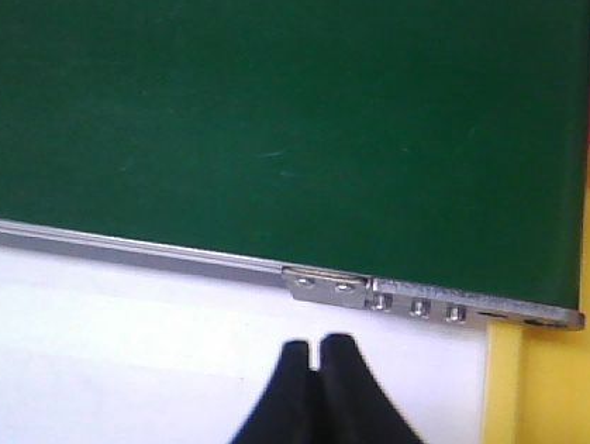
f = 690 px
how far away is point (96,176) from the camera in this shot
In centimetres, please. 27.5
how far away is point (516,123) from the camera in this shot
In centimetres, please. 27.1
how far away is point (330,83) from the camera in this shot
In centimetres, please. 27.9
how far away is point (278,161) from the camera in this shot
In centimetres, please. 27.2
